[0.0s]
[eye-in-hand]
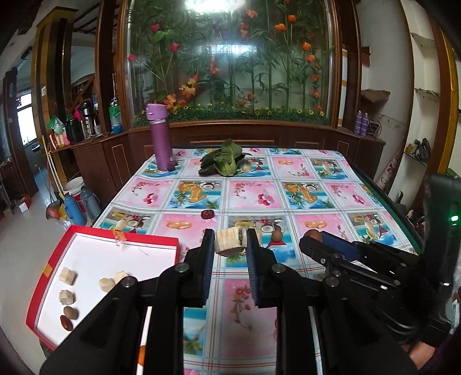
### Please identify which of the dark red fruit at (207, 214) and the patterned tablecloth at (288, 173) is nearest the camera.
The dark red fruit.

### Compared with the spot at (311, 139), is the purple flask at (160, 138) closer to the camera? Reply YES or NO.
YES.

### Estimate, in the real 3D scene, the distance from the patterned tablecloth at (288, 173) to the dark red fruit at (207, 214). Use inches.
Approximately 12.1 in.

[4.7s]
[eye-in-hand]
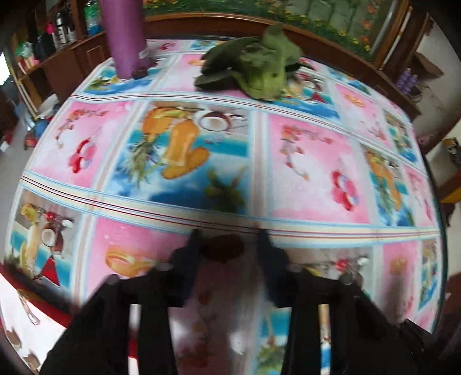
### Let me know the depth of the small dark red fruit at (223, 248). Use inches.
Approximately 4.9 in.

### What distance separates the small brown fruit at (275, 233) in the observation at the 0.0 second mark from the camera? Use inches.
Approximately 12.1 in.

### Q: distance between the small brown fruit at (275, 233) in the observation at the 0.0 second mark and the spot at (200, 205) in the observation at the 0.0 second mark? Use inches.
Approximately 7.2 in.

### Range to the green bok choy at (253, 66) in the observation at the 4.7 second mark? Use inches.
Approximately 5.8 in.

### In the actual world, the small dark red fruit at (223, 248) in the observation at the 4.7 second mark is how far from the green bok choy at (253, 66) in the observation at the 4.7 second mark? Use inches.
Approximately 6.8 in.

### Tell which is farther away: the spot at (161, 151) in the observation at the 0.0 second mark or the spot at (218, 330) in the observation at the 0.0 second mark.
The spot at (161, 151) in the observation at the 0.0 second mark.

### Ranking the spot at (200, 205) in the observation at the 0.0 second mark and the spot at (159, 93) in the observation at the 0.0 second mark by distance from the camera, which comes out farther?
The spot at (159, 93) in the observation at the 0.0 second mark.

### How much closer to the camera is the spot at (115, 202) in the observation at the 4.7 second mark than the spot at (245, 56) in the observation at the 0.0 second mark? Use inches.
36.9 in.

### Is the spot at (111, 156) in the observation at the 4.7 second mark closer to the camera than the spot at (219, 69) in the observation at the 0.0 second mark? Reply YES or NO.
YES.

